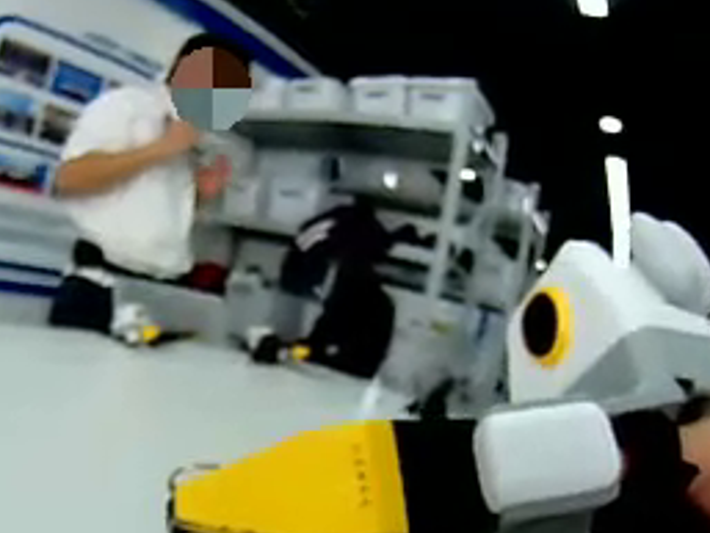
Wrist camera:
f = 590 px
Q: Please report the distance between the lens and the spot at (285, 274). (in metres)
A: 2.68 metres
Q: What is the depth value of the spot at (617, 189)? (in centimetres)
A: 452 centimetres
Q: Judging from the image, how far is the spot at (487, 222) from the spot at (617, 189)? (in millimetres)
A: 2040 millimetres
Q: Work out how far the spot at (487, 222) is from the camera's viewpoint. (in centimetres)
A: 318 centimetres
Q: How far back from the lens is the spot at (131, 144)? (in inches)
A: 59 inches
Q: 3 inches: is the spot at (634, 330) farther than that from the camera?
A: yes
